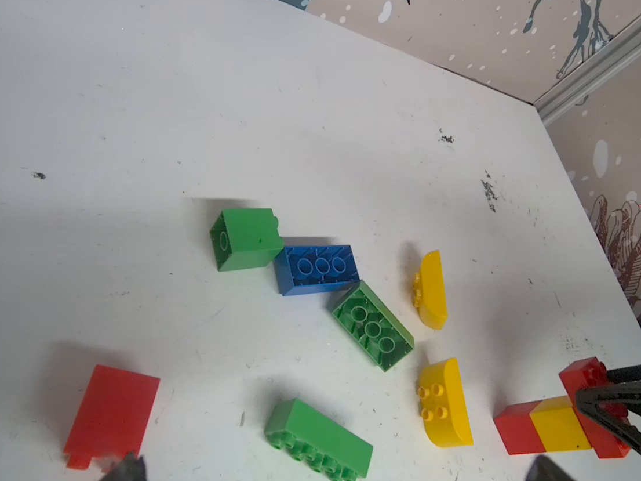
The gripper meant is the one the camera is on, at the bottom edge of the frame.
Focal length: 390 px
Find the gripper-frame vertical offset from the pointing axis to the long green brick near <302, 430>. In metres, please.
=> The up/down move of the end effector in its own frame that lines it up with the long green brick near <302, 430> is 0.108 metres down.
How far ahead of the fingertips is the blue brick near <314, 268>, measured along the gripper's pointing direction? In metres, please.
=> The fingertips would draw even with the blue brick near <314, 268> after a forward move of 0.205 metres.
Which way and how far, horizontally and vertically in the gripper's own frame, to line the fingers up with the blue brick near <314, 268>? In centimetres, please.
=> The alignment correction needed for the blue brick near <314, 268> in the gripper's own frame is 1.4 centimetres to the left and 6.0 centimetres down.
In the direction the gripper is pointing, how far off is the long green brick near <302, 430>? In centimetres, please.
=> The long green brick near <302, 430> lies ahead of the gripper tips, along the gripper axis, by 10.3 centimetres.
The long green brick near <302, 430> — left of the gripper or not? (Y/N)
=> Y
